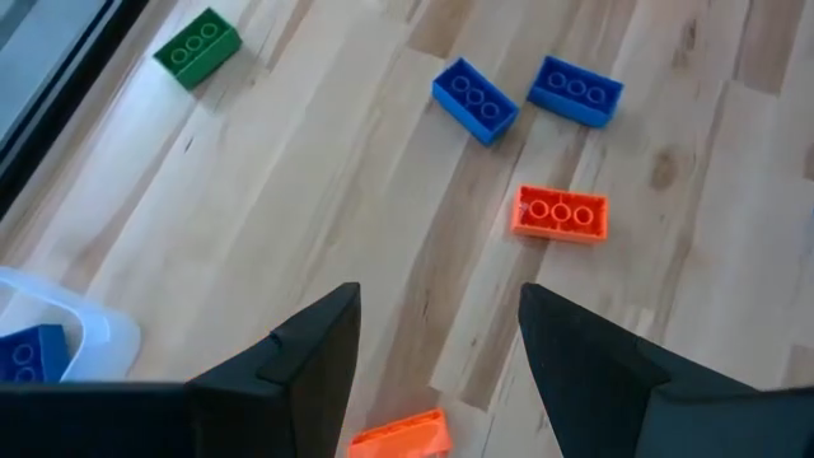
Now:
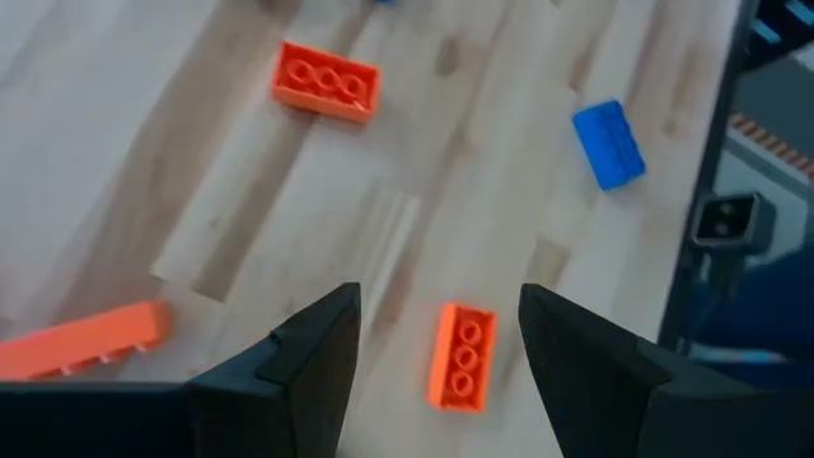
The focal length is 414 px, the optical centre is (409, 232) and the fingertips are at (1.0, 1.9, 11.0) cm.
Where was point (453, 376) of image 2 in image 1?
out of view
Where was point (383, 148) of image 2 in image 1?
[611, 265]
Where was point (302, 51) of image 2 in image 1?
[537, 192]
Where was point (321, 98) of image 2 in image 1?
[557, 230]
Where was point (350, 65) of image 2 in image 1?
[579, 197]
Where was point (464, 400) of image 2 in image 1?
out of view
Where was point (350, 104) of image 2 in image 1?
[583, 233]
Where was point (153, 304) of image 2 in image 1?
[439, 414]
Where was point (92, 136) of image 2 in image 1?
[381, 276]
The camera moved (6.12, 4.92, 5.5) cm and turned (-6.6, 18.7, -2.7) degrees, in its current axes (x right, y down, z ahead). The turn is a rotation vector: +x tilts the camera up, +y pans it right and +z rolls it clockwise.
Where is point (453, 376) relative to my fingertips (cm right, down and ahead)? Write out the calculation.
Same point in image 1: out of view, so can't triangulate
Depth by eye ≈ 26.3 cm
Right of the camera = (x - centre x) · depth / focal length = (453 - 409) · 26.3 / 414 = 2.8 cm
Down from the camera = (y - centre y) · depth / focal length = (376 - 232) · 26.3 / 414 = 9.1 cm
Offset = (right, down, depth) - fingertips = (2.8, 9.1, 26.3) - (1.0, 1.9, 11.0) = (1.8, 7.2, 15.3) cm
Would closing now pinch that exact spot? no
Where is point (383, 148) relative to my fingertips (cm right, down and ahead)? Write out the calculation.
Same point in image 1: (611, 265)
Lens distortion: small
Without the rotation = (611, 265) rotated by (6.6, -18.7, 2.7) degrees = (461, 222)
Shift in x = 461 - 383 = 78 px
Pixels from centre = 461 - 409 = 52 px
Depth = (focal length · move right - pixels from centre · move ahead) / shift = (414 · 6.12 - 52 · 5.5) / 78 = (2533.68 - 286) / 78 = 2247.68 / 78 = 28.8 cm
Right of the camera = (x - centre x) · depth / focal length = (383 - 409) · 28.8 / 414 = -1.8 cm
Down from the camera = (y - centre y) · depth / focal length = (148 - 232) · 28.8 / 414 = -5.8 cm
Offset = (right, down, depth) - fingertips = (-1.8, -5.8, 28.8) - (1.0, 1.9, 11.0) = (-2.8, -7.7, 17.8) cm
Would closing now pinch that exact spot? no
